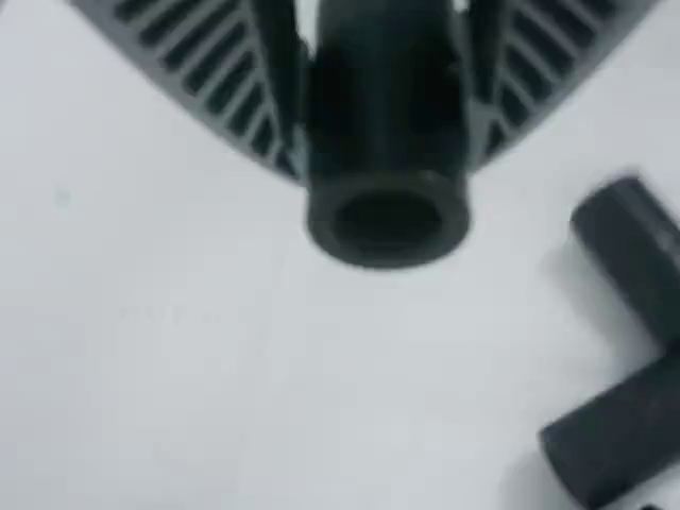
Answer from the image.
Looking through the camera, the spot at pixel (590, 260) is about 0.22 m away.
